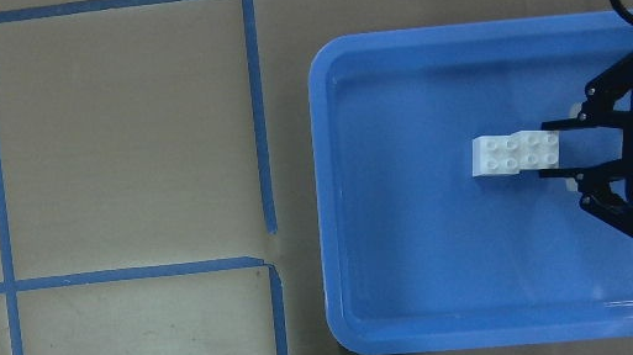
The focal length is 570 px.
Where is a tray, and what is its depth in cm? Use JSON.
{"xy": [444, 259], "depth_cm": 50.1}
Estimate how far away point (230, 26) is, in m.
0.501
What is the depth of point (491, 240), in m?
0.498
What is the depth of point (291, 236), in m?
0.507
